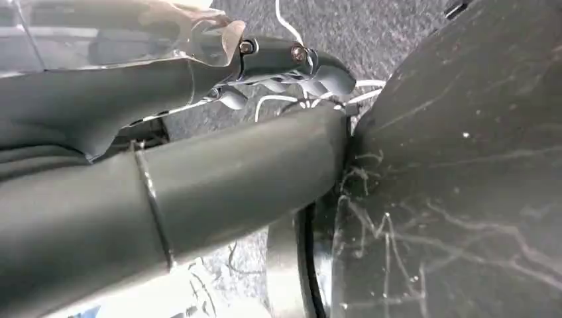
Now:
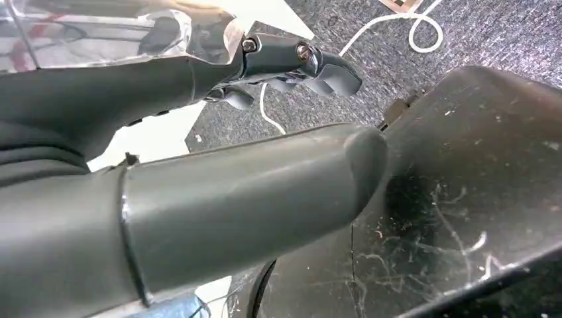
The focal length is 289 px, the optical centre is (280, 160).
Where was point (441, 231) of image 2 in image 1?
on the gripper
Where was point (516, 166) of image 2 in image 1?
on the gripper
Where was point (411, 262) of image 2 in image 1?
on the gripper
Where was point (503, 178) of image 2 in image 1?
on the gripper
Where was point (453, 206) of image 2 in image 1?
on the gripper
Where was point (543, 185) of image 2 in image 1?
on the gripper
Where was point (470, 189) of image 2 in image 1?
on the gripper
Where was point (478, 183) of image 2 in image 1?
on the gripper
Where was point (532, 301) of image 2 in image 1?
on the gripper
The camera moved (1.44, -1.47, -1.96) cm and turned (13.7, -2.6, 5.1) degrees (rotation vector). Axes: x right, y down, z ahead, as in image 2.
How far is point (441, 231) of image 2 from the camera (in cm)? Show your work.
Match in image 1: it moves with the camera, so can't triangulate
Depth ≈ 3.7 cm
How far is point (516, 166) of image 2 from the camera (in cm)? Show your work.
Match in image 1: it moves with the camera, so can't triangulate
Depth ≈ 3.3 cm
